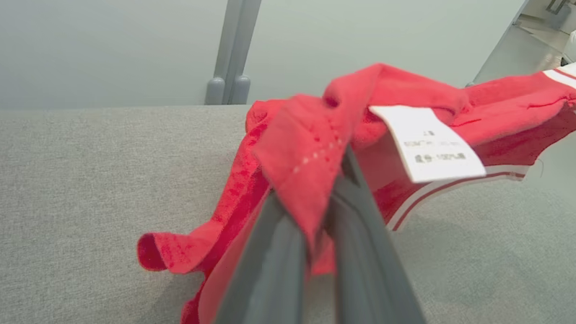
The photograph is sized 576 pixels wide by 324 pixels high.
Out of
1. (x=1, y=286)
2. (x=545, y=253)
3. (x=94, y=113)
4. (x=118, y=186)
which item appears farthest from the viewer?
(x=545, y=253)

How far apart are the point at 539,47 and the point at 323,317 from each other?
13.542 feet

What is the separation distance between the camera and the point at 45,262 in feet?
0.97

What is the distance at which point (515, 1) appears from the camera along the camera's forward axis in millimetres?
1053

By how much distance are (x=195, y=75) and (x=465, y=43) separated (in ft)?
2.93

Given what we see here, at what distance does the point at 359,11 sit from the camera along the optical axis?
32.79 inches

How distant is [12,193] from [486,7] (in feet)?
4.03

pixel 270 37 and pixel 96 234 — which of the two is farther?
pixel 270 37

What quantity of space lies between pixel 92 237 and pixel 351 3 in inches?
29.16

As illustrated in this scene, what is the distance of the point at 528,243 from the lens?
482mm

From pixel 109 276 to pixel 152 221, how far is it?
0.198ft

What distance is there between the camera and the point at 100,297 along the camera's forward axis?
28.8cm

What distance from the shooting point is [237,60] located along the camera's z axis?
80.0 cm

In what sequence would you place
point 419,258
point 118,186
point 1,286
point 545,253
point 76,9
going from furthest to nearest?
point 76,9
point 545,253
point 419,258
point 118,186
point 1,286

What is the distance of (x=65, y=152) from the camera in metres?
0.38

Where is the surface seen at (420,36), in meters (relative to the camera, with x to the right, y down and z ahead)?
(0.398, -0.377, 0.995)

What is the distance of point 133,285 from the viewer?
0.30 meters

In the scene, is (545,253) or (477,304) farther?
(545,253)

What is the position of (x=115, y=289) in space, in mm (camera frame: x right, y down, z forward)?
(-134, 98, 295)

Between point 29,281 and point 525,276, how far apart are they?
0.52 m

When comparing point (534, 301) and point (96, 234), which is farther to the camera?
point (534, 301)

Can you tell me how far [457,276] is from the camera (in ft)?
1.32

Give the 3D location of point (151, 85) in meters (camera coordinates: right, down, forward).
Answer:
(-0.293, -0.166, 0.755)
